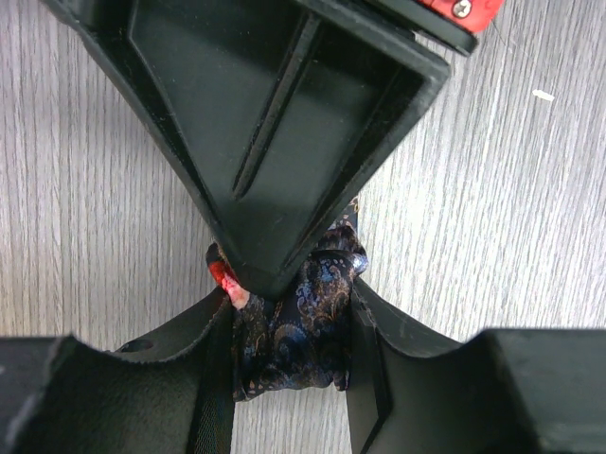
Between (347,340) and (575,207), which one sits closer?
(347,340)

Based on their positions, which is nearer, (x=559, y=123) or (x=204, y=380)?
(x=204, y=380)

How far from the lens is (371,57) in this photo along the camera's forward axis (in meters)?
0.071

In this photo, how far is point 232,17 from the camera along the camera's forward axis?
0.069 metres

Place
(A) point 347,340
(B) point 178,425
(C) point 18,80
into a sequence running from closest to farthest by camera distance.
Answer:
1. (B) point 178,425
2. (A) point 347,340
3. (C) point 18,80

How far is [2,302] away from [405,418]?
0.556 feet

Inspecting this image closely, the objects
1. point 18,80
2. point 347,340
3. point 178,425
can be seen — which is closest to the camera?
point 178,425

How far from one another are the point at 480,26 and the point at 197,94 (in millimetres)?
54

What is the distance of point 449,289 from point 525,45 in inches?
3.92

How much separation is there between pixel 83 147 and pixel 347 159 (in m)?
0.114

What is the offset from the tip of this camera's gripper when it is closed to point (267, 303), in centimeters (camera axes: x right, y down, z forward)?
(-0.8, 0.4, -3.7)

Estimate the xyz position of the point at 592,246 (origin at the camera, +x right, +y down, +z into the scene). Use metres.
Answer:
(0.121, 0.007, 0.154)

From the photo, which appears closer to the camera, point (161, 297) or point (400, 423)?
point (400, 423)

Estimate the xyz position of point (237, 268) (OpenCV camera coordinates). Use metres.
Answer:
(-0.018, 0.011, 0.103)

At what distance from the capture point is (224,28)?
0.229 feet

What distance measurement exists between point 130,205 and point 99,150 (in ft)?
0.078

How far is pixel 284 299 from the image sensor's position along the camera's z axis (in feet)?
0.365

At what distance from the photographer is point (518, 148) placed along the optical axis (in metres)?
0.146

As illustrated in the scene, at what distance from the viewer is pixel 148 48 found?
7.3cm

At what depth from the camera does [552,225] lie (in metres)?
0.152

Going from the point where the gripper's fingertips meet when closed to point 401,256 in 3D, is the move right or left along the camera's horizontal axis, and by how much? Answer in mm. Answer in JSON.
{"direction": "right", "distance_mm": 43}

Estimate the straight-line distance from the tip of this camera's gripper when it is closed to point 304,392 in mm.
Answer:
55

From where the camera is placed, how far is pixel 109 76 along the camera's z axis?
69 mm

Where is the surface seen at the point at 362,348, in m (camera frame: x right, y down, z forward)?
(0.014, 0.028, 0.086)

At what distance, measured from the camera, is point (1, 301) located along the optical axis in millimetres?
153

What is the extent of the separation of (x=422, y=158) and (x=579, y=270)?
0.275 feet

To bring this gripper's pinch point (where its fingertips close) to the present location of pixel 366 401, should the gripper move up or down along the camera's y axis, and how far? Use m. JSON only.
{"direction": "down", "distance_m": 0.020}
